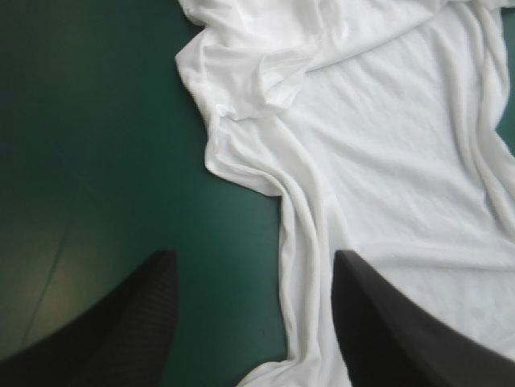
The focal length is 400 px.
Input: Along the gripper's forward direction, how far do the fingertips have left to the cloth located at [355, 109] (m)? Round it.
Output: 0.29
Input: Work out how far left or right the cloth located at [355, 109] is from the claw. I need it in m. Round it. Count right as positive.
Output: 0.10
